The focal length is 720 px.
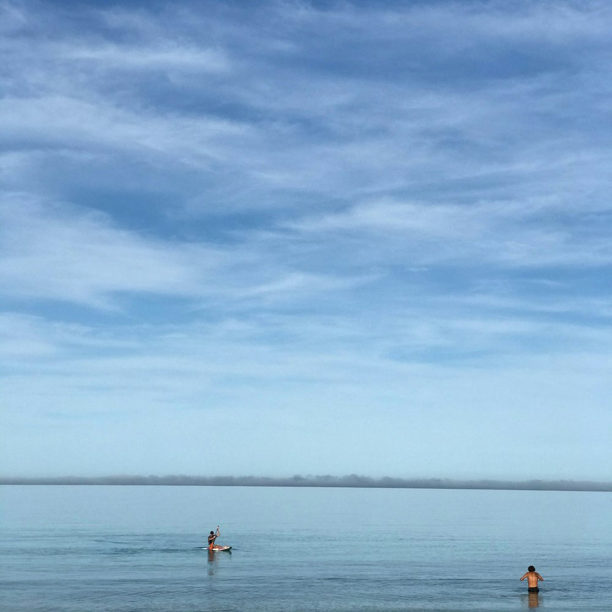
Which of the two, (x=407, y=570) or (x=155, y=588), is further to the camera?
(x=407, y=570)

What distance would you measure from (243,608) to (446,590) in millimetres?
18873

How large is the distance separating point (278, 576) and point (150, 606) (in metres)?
18.8

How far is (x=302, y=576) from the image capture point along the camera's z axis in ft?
226

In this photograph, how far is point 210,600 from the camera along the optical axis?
57.1 meters

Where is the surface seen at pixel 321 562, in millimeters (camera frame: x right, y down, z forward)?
(1721, 28310, 79625)

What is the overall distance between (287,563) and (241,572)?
725 cm

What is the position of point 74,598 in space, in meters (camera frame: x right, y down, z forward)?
(-18.15, 22.94, 56.56)

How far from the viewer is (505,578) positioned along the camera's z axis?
70.4 metres

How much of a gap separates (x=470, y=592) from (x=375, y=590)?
8029 millimetres

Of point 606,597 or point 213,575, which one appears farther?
point 213,575

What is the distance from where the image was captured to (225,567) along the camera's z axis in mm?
77812

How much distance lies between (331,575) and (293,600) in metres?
14.2

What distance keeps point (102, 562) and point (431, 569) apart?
1406 inches

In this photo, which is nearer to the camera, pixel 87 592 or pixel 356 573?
pixel 87 592

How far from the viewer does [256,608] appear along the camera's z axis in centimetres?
5372

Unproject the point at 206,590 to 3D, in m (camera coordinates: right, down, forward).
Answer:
(-8.53, 24.40, 61.97)

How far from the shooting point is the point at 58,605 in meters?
53.7

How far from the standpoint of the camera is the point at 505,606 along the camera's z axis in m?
55.4

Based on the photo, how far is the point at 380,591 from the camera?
60.8 metres

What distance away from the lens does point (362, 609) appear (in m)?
52.8
